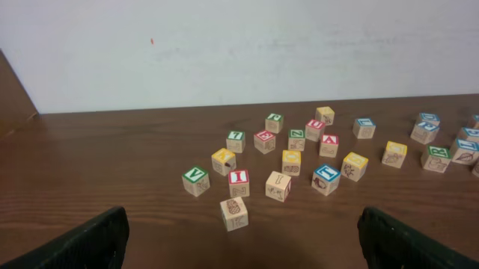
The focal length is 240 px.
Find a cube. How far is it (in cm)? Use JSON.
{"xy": [325, 182], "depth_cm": 35.9}
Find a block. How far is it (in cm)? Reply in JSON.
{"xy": [278, 182], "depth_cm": 35.7}
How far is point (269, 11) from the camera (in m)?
0.514
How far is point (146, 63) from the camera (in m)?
0.578
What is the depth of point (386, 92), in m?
0.619
